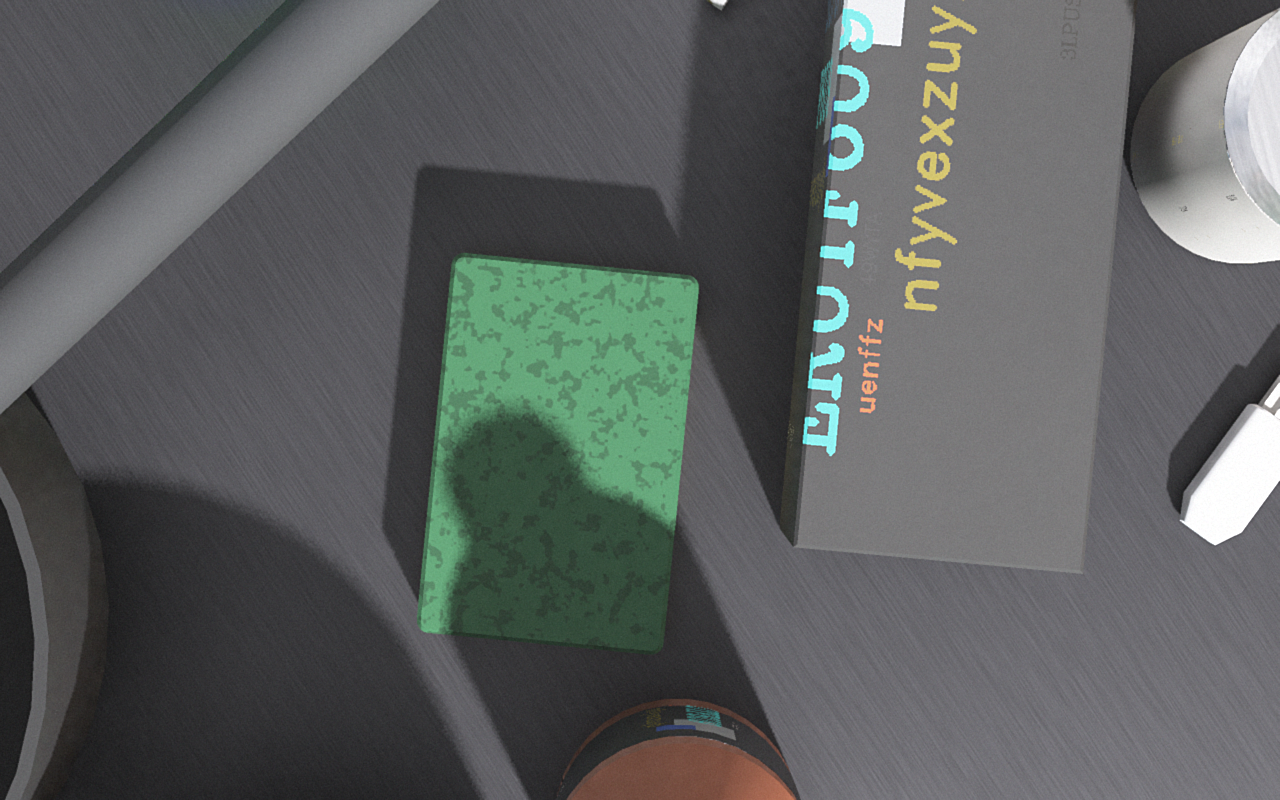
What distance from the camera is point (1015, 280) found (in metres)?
0.72

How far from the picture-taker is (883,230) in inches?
28.27

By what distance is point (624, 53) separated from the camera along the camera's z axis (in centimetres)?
79.0

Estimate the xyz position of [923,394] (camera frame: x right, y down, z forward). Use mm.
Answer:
(62, -1, 719)

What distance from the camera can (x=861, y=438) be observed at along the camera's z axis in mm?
719

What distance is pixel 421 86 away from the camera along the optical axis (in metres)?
0.79

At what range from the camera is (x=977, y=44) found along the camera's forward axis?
0.72 metres

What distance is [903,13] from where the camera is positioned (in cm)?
71.7

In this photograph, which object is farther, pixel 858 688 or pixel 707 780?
pixel 858 688

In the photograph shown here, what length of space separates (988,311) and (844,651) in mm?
112

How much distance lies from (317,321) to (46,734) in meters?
0.13

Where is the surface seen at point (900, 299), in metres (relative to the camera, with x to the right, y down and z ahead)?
(0.057, -0.022, 0.718)

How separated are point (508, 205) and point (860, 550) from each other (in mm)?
133

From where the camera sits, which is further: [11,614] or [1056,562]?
[11,614]

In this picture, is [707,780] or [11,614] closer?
[707,780]

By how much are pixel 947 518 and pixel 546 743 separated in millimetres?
130

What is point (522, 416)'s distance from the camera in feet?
2.51

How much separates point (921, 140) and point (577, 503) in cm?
12.1

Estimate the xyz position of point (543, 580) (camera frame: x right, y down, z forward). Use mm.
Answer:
(-23, 42, 766)

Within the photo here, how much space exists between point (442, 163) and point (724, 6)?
0.08 meters

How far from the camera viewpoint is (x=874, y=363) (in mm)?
719
